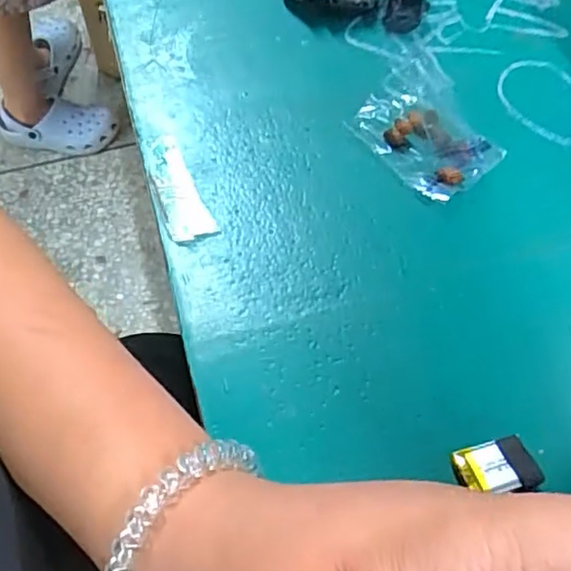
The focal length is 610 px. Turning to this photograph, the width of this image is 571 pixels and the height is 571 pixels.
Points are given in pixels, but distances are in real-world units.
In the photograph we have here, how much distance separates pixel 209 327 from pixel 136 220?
93.9 centimetres

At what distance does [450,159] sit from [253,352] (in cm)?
15.3

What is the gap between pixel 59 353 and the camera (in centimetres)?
20.3

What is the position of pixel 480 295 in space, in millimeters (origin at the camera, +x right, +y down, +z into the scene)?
(95, 4, 308)

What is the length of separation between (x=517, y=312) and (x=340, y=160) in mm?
121

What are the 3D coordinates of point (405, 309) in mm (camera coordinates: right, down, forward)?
(58, 12, 304)

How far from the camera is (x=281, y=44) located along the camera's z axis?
0.383m

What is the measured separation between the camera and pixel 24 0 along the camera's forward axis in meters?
0.883

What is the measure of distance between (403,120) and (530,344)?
140 millimetres

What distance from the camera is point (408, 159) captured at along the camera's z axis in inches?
13.41

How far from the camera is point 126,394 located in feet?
0.646

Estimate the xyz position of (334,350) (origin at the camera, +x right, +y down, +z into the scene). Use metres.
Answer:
(0.022, 0.031, 0.293)

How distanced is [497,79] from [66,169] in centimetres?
103.0

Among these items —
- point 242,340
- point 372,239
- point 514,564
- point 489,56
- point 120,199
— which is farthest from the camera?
point 120,199

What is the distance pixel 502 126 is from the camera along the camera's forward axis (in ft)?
1.167

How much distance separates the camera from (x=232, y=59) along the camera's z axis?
37.1cm

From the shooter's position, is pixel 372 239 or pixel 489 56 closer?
pixel 372 239

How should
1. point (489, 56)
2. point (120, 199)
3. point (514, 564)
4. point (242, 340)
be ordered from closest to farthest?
point (514, 564) < point (242, 340) < point (489, 56) < point (120, 199)

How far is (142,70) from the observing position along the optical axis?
36.5 centimetres

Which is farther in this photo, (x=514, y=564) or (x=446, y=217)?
(x=446, y=217)

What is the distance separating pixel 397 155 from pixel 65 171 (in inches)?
40.47

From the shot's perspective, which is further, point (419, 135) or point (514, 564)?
point (419, 135)

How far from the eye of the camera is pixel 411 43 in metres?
0.381
